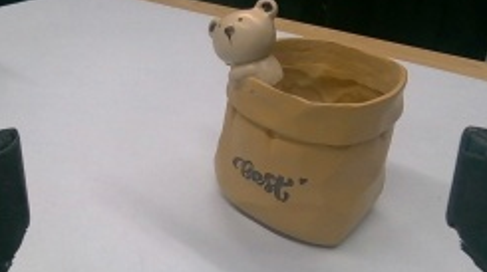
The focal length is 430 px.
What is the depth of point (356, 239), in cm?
20.6
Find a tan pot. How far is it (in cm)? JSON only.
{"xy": [311, 141], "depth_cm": 17.4}
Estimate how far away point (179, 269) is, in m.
0.19
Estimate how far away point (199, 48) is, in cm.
43.6
